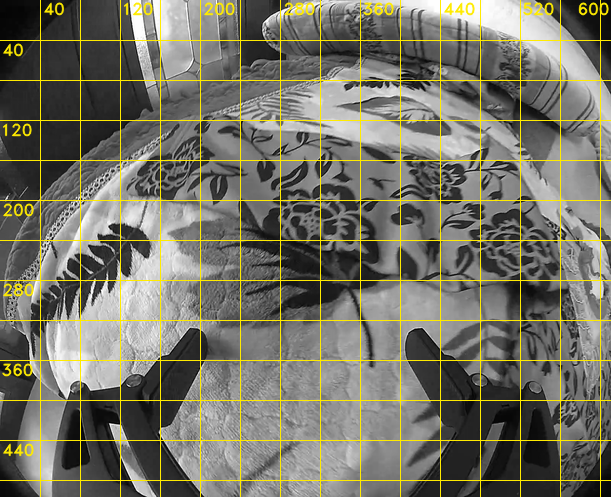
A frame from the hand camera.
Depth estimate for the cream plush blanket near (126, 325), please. 10.7 cm
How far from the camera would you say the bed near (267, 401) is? 9.9 cm
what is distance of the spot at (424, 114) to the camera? 26.0 cm
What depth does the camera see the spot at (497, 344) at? 11.9 cm
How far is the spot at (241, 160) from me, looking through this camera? 16.5 cm
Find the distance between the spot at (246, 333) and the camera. 11.4 cm
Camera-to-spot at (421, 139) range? 23.3 cm
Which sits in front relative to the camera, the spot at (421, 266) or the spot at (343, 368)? The spot at (343, 368)
